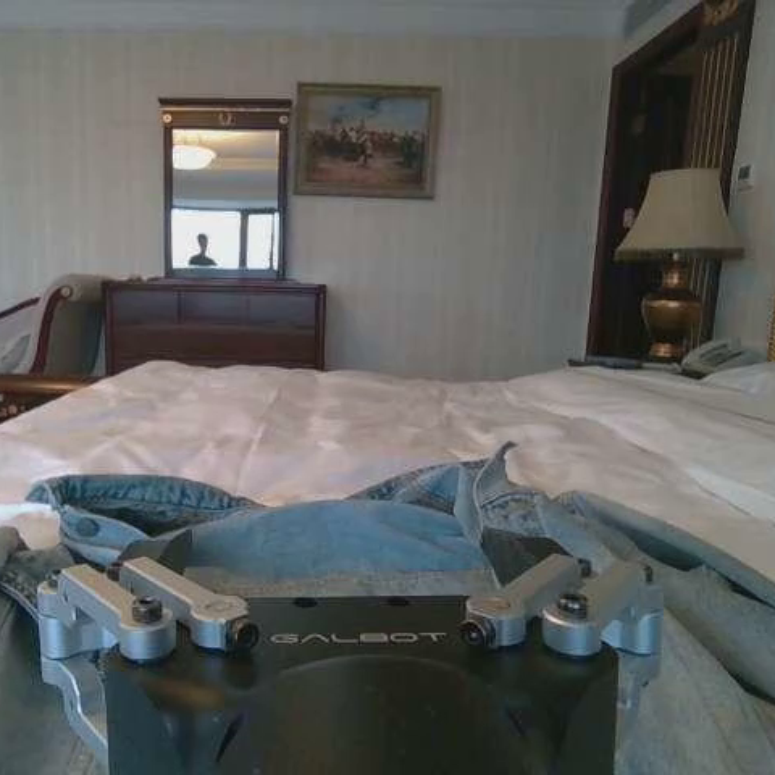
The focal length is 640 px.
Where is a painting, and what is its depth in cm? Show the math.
Location: (368, 138)
Edges: (297, 138), (435, 143)
Size in the image = √((435 - 297)² + (143 - 138)²) = 138 px
Physical size ≈ 77.8 cm
Distance = focal length · physical size / size in the image = 640 · 77.8 / 138 = 360.8 cm
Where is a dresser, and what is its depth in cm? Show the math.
Location: (189, 322)
Edges: (106, 327), (324, 322)
Size in the image = √((324 - 106)² + (327 - 322)²) = 218 px
Physical size ≈ 113.7 cm
Distance = focal length · physical size / size in the image = 640 · 113.7 / 218 = 333.8 cm
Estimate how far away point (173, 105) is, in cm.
353.1
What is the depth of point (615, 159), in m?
3.485
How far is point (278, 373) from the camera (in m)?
1.684
